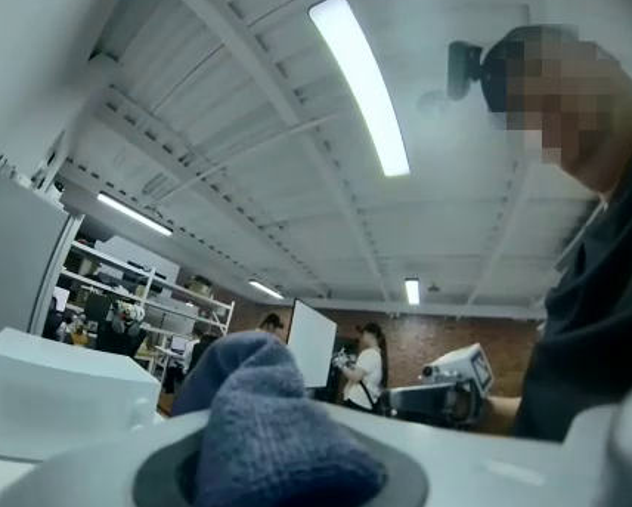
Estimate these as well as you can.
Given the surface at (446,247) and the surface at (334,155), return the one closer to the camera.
The surface at (334,155)
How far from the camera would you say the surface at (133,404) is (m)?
0.34 m
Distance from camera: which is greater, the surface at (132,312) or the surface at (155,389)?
The surface at (132,312)
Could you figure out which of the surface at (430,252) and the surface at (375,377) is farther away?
The surface at (430,252)
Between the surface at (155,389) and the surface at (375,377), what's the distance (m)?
2.23 m
